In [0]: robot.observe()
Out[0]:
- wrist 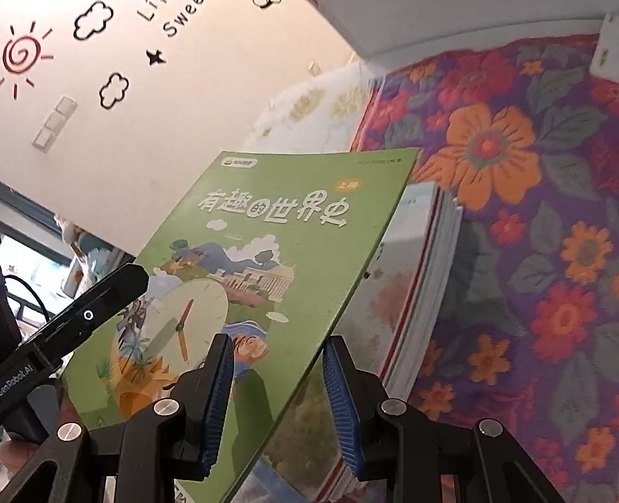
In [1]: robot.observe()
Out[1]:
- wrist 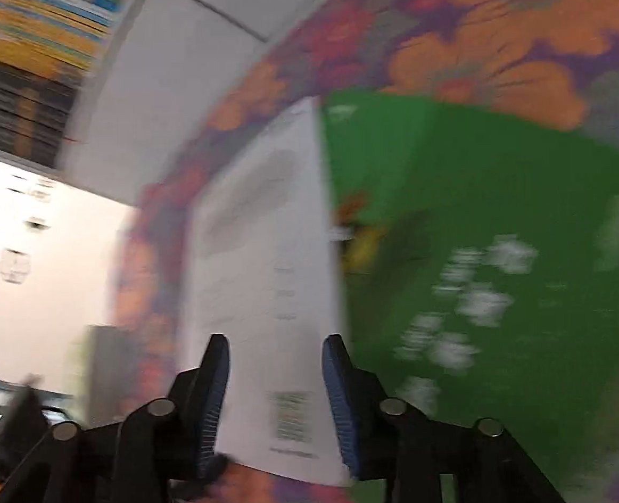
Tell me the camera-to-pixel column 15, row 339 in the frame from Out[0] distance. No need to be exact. 0.15 m
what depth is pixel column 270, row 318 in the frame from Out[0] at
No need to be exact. 0.14 m
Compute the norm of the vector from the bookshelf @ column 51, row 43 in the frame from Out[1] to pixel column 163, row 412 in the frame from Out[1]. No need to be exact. 0.55 m
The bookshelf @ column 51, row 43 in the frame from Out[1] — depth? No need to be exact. 0.30 m
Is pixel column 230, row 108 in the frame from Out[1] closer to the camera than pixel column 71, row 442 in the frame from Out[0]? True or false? false
